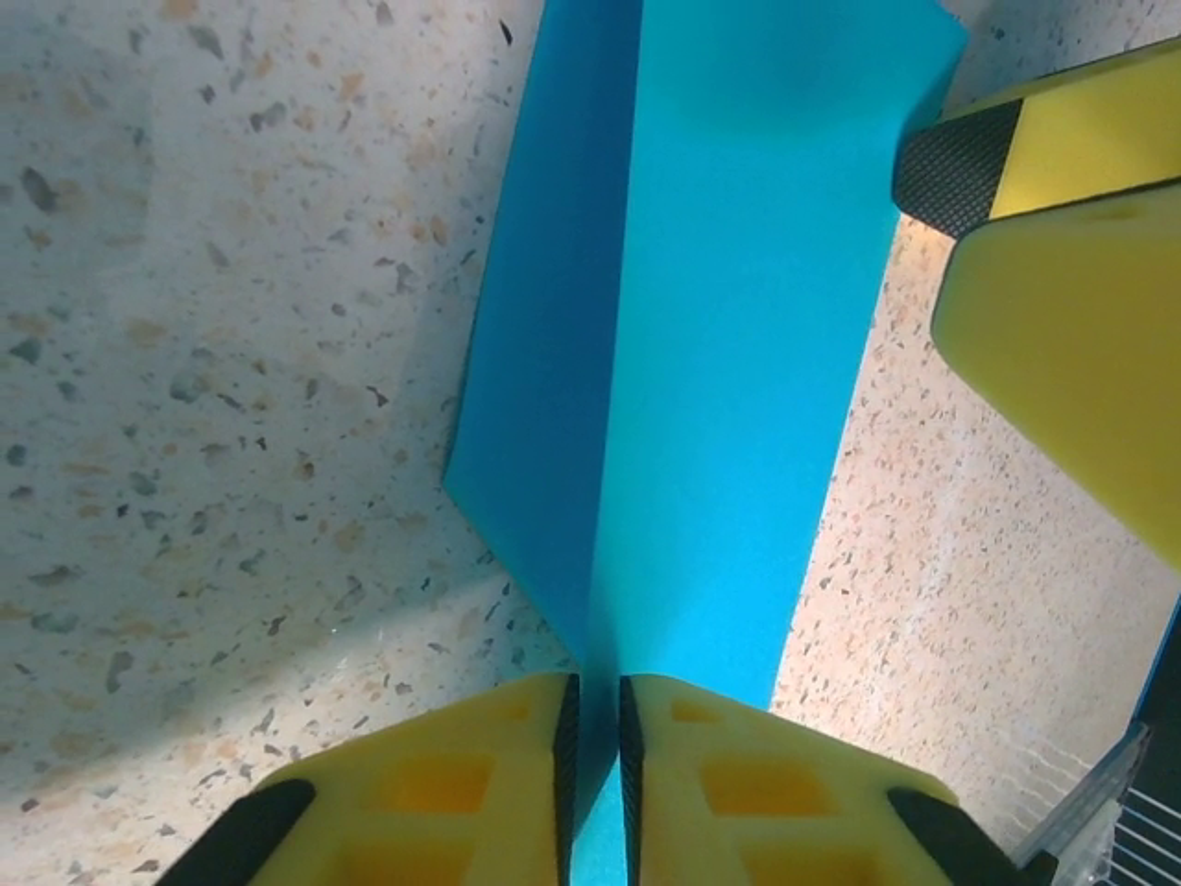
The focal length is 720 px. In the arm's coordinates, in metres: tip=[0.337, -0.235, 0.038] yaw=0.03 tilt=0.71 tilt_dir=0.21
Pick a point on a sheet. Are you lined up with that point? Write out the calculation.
Sheet: pixel (720, 333)
Going straight down, the gripper lands at: (572, 683)
Error right in the image ~ 0.046 m
Error up in the image ~ 0.039 m
Image right, in the arm's axes = (cos(yaw), sin(yaw)) = (cos(0.03), sin(0.03)) = (1.000, 0.030)
Image up, in the arm's axes = (-sin(yaw), cos(yaw)) = (-0.030, 1.000)
Move = error right * image right + error up * image up = 0.046 * (1.000, 0.030) + 0.039 * (-0.030, 1.000) = (0.045, 0.040) m
New position = tip + move = (0.337, -0.235) + (0.045, 0.040) = (0.382, -0.195) m
Distance to move = sqrt(0.045**2 + 0.040**2) = 0.060 m
Lined up (within 0.02 m)? 0.060 >= 0.02, so no
